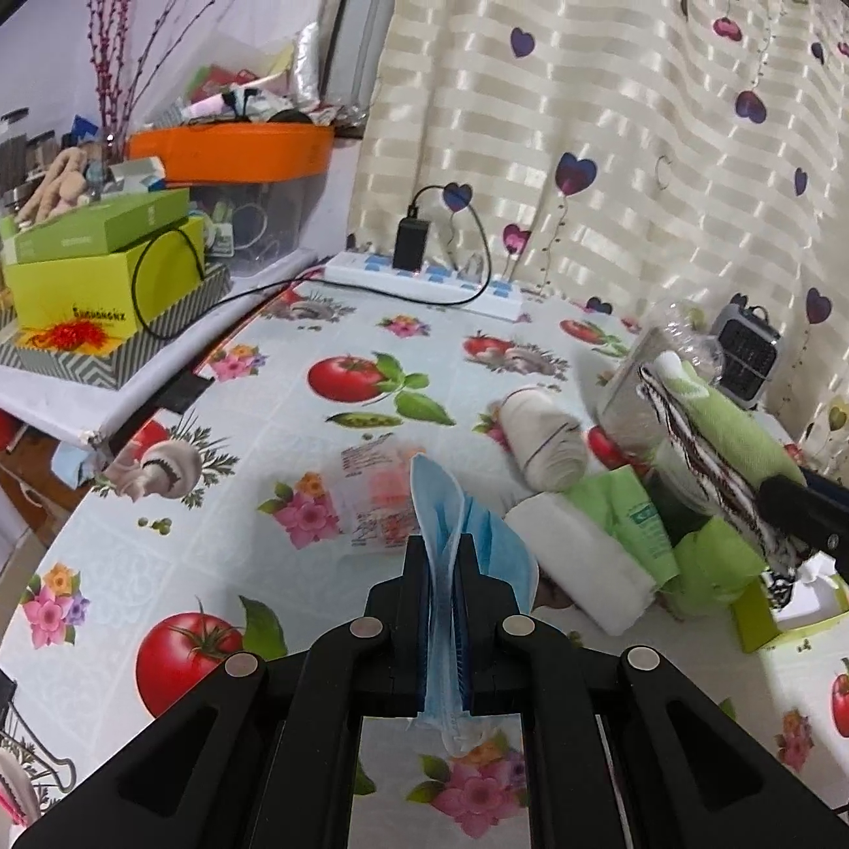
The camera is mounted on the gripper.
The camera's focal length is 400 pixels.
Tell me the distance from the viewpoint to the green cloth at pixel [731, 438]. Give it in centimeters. 12.6
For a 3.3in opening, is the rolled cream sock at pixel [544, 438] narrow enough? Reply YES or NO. YES
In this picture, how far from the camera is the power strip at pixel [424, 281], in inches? 18.6
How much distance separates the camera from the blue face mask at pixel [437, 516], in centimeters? 12.0
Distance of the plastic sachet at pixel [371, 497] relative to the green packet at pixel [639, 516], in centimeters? 17.3
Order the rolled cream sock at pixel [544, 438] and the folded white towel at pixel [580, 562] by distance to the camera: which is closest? folded white towel
